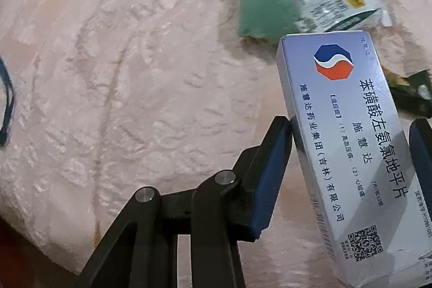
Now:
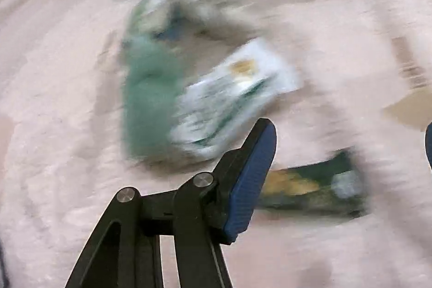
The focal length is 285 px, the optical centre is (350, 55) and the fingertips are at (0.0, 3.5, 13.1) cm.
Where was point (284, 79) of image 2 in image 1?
[382, 16]
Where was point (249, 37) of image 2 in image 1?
out of view
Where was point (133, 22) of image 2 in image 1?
out of view
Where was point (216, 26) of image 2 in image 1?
out of view
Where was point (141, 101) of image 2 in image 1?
out of view
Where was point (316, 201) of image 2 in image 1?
[409, 91]
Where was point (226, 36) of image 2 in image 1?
out of view
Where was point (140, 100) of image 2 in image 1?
out of view
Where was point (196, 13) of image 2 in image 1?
out of view
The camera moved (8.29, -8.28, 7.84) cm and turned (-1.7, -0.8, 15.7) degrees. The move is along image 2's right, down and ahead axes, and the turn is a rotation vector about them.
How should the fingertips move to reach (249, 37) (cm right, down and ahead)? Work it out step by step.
Match in image 1: out of view, so can't triangulate
Depth by eye: about 26.6 cm
Right of the camera: about -9.8 cm
Down from the camera: about -1.8 cm
From the fingertips = (right, down, depth) - fingertips = (-9.8, -1.8, 26.6) - (0.0, 3.5, 13.1) = (-9.8, -5.3, 13.5) cm
Is that point where the fingertips would close? no
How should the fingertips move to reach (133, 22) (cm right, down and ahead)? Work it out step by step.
Match in image 1: out of view, so can't triangulate
Depth by eye: about 23.5 cm
Right of the camera: about -23.0 cm
Down from the camera: about -3.5 cm
From the fingertips = (right, down, depth) - fingertips = (-23.0, -3.5, 23.5) - (0.0, 3.5, 13.1) = (-23.0, -7.0, 10.4) cm
Is that point where the fingertips would close? no
